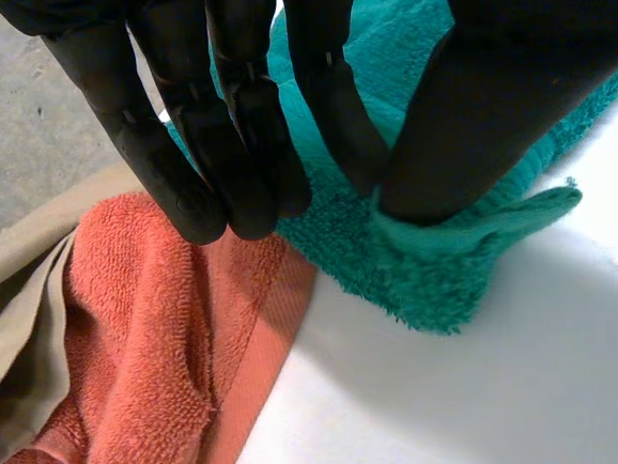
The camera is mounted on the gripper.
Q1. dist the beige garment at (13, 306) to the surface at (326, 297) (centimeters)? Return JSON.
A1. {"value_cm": 15}

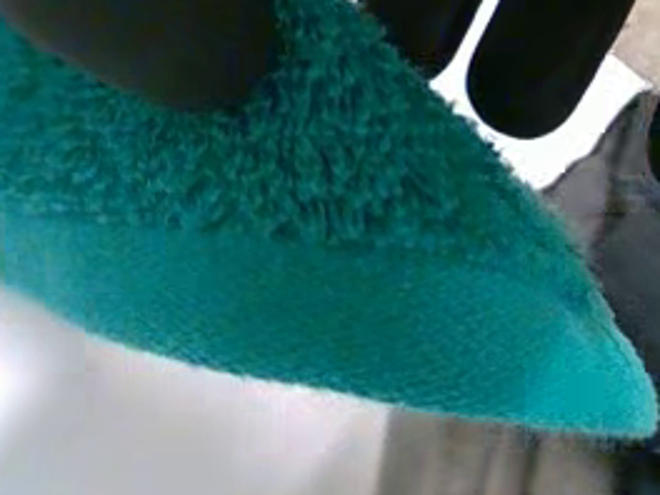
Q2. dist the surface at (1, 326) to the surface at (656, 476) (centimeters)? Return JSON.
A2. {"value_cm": 18}

